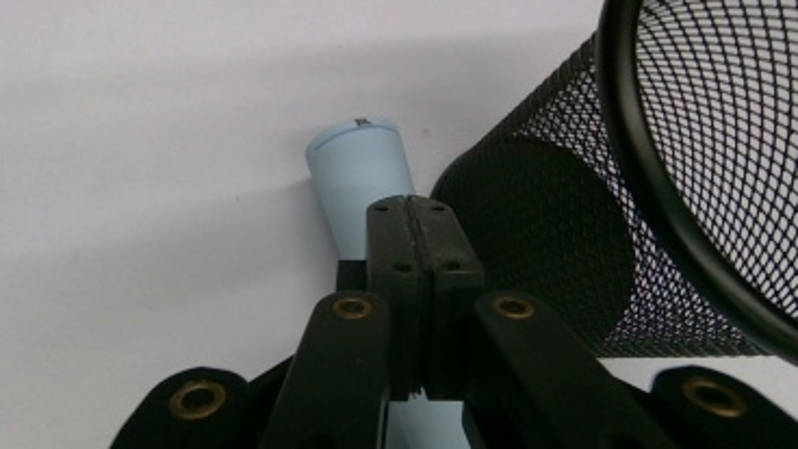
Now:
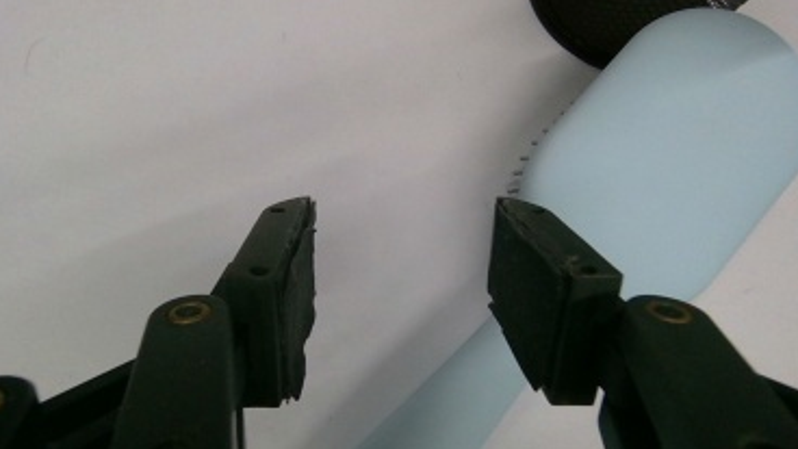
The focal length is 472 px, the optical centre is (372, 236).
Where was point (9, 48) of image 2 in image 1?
out of view
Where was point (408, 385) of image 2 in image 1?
out of view
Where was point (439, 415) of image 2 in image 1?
out of view
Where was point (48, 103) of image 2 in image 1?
out of view
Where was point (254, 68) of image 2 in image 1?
[20, 300]
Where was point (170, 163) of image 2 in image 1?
out of view
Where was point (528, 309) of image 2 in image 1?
on the gripper
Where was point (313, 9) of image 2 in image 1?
[132, 222]
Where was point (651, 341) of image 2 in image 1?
on the gripper
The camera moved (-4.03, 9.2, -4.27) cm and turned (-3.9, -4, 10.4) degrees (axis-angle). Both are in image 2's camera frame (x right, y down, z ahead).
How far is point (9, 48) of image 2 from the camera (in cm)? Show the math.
In image 1: out of view, so can't triangulate
Depth by eye ~ 17.3 cm
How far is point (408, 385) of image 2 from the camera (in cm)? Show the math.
In image 1: out of view, so can't triangulate
Depth by eye ~ 16.5 cm
